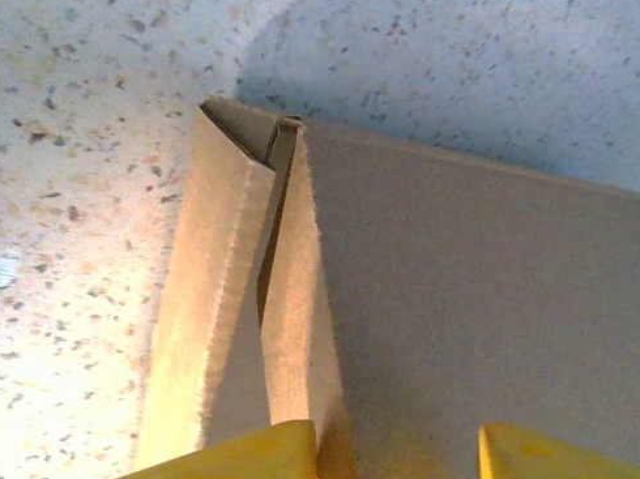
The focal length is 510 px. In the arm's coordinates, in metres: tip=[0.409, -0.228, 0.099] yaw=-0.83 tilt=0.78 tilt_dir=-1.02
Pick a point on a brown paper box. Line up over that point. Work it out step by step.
Brown paper box: pixel (438, 294)
Going straight down, the gripper lands at: (397, 448)
Error right in the picture ≈ 0.030 m
Error up in the picture ≈ 0.009 m
Picture right, in the arm's axes = (cos(yaw), sin(yaw)) = (cos(-0.83), sin(-0.83)) = (0.675, -0.738)
Picture up, in the arm's axes = (-sin(yaw), cos(yaw)) = (0.738, 0.675)
Move = error right * picture right + error up * picture up = 0.030 * (0.675, -0.738) + 0.009 * (0.738, 0.675) = (0.027, -0.016) m
Goal = tip + move = (0.409, -0.228) + (0.027, -0.016) = (0.436, -0.244) m
Length of the move = sqrt(0.027^2 + (-0.016)^2) = 0.031 m
Lined up before moving (within 0.02 m)? 0.031 >= 0.02, so no
